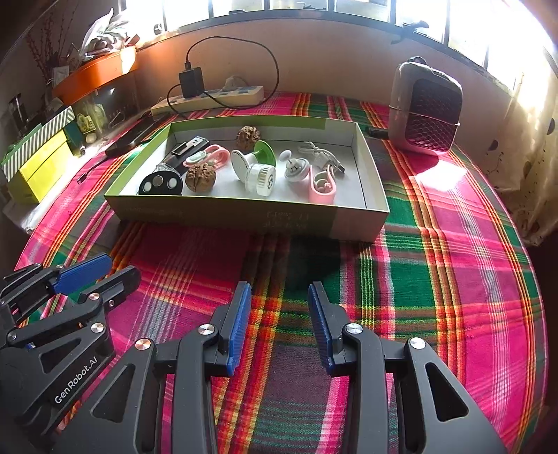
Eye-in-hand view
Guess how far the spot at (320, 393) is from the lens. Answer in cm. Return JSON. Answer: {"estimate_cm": 9.4}
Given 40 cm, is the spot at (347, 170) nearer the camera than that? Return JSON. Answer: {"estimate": true}
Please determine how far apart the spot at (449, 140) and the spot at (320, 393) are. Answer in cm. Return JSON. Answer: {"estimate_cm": 34.1}
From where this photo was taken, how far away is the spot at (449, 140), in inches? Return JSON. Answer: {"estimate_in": 8.4}
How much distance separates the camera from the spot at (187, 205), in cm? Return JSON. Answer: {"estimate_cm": 14.6}
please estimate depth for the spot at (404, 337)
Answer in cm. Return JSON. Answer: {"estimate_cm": 10.9}
